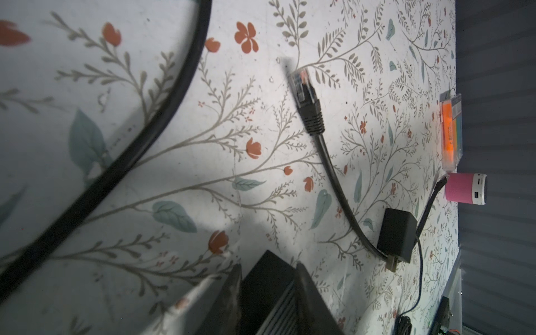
Operator: Suppose one were moved onto the camera's line of sight to the other, both keeping their distances. Which of the black adapter or the pink speaker would be blocked?
Robot: The pink speaker.
Operator: If an object at the centre and the pink speaker were listed from left to right, would the pink speaker be listed after or before the centre object?
Robot: After.
Operator: Suppose a depth sensor read the black adapter as exactly as far away as the pink speaker, and the reading for the pink speaker was accurate. Was the reading for the black adapter too high or too low?
Robot: Too high.
